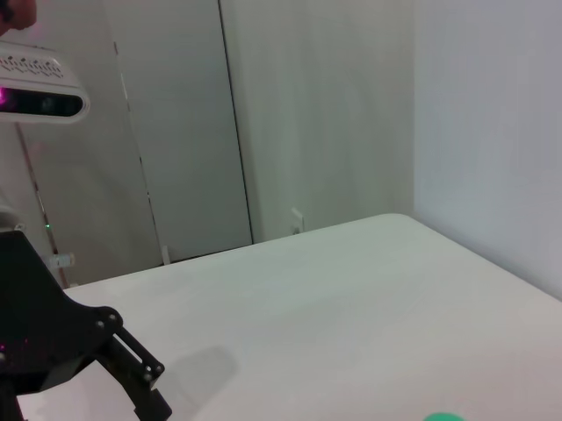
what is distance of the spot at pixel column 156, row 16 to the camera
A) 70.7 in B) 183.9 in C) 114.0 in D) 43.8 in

A

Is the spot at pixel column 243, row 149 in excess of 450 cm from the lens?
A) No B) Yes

A

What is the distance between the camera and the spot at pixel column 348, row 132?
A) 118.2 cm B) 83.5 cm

A

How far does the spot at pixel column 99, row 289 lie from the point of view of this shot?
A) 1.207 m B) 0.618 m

B

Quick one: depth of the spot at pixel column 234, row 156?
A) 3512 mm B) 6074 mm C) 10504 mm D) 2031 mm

D

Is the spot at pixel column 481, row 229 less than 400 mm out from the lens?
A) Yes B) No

B

